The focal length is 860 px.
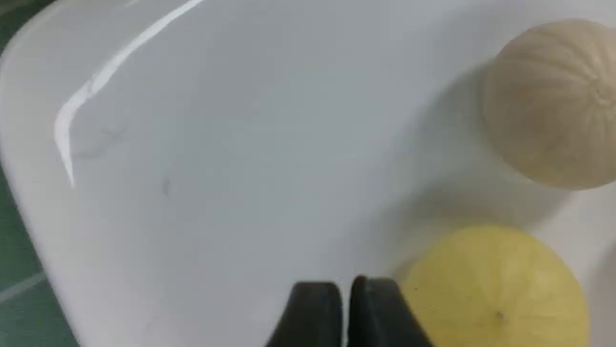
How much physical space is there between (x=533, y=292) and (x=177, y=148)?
0.382ft

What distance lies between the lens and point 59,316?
28.0cm

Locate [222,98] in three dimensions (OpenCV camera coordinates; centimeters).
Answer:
(-2.7, -2.4, 27.3)

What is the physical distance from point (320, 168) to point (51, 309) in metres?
0.097

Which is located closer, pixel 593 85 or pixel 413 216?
pixel 593 85

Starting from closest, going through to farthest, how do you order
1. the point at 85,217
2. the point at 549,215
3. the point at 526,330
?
1. the point at 526,330
2. the point at 85,217
3. the point at 549,215

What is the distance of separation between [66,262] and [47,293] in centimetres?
2.7

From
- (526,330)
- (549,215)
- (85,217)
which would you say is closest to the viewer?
(526,330)

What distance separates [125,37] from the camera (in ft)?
0.862

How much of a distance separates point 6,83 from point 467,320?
0.148 metres

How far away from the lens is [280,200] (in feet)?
0.909

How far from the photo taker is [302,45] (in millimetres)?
275

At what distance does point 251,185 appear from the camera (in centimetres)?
27.6

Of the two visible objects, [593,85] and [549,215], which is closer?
[593,85]

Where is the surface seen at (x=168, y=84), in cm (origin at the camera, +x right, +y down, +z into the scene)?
(-4.4, -2.8, 27.0)

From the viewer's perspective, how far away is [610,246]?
28.8 cm

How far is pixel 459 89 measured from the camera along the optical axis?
0.282 meters

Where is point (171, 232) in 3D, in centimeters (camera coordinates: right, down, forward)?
(-4.3, 1.9, 27.4)

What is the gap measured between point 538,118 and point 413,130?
0.045m

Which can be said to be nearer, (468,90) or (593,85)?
(593,85)

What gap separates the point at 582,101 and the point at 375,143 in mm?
67

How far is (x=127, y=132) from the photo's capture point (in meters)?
0.269

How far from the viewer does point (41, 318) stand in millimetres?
279
